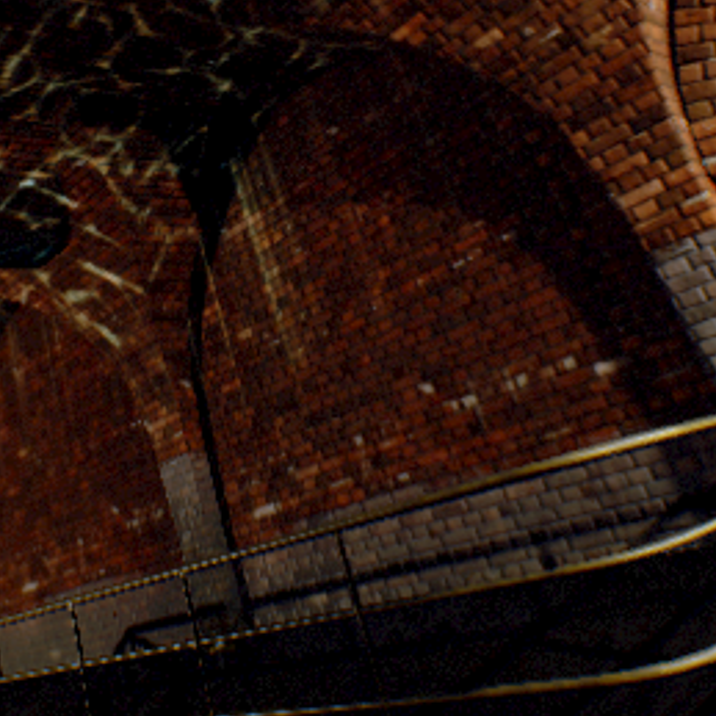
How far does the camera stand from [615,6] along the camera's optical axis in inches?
208

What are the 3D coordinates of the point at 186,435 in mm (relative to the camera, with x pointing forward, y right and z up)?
(8480, -1632, -686)

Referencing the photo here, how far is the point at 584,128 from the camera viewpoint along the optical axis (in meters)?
5.67

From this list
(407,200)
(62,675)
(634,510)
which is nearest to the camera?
(634,510)

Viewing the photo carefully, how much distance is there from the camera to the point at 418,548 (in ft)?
23.5

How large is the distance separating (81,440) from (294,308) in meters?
3.61

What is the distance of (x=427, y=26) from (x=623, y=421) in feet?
9.03

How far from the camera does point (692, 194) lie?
17.8 ft

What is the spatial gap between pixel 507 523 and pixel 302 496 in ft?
6.13

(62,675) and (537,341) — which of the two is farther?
(62,675)

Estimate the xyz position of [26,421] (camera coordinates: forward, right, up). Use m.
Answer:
(10.71, -4.06, -0.78)

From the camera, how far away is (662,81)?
538 cm

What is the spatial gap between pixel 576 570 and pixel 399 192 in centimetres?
372

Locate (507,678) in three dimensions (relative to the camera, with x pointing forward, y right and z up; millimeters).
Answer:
(6118, 799, -1805)

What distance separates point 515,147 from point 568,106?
2.24 feet

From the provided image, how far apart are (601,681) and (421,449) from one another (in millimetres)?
3267

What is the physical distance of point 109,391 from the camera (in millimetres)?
9561

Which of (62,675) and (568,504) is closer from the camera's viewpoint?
(568,504)

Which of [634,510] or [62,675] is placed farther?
[62,675]

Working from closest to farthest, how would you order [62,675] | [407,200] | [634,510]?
[634,510] < [407,200] < [62,675]

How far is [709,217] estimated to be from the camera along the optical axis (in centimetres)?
540

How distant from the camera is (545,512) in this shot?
649 cm

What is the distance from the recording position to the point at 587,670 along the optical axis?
19.0ft
